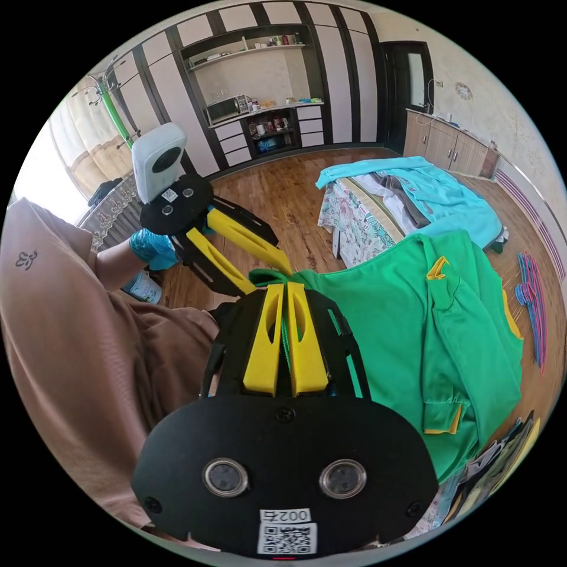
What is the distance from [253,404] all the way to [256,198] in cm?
203.2

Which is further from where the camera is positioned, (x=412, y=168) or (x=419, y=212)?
(x=412, y=168)

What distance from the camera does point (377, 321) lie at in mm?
263

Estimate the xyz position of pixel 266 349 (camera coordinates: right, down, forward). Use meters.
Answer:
(-0.009, 0.028, 0.072)

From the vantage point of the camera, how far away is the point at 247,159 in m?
2.22

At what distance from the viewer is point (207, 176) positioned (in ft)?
7.40

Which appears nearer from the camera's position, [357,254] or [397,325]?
[397,325]

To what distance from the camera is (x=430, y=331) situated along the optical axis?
258mm

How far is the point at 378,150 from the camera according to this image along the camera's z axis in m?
2.09

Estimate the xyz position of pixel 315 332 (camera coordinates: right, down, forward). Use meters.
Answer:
(0.015, 0.023, 0.081)

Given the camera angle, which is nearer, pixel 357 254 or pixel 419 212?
pixel 419 212

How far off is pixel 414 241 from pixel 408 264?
7.0 cm

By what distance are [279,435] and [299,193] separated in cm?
192.8

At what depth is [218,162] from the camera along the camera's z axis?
211.4 centimetres

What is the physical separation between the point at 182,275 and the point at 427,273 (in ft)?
5.39

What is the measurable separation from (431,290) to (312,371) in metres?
0.36

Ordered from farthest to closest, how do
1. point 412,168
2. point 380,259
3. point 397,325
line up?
point 412,168
point 380,259
point 397,325

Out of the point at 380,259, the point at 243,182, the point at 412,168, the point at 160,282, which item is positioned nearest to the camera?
the point at 380,259

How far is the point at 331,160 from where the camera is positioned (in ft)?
6.56

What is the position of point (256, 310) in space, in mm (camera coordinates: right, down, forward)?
(-17, 13, 91)

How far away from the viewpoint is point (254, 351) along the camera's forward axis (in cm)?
7.1

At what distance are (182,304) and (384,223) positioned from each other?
139.9 cm

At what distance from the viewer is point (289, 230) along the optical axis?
135.7 centimetres
